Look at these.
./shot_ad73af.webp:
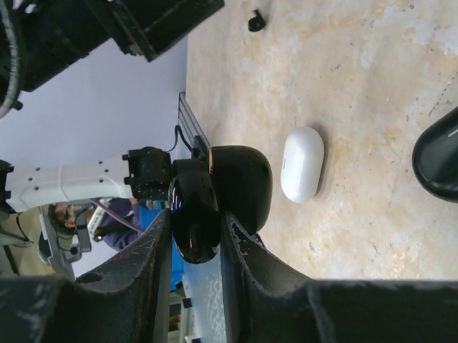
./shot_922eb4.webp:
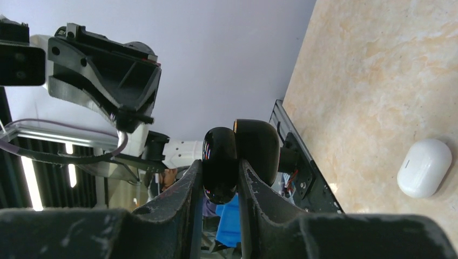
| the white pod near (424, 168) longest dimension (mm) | 67 |
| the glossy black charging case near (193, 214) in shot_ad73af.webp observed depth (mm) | 123 |
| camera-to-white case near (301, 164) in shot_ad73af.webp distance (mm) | 251 |
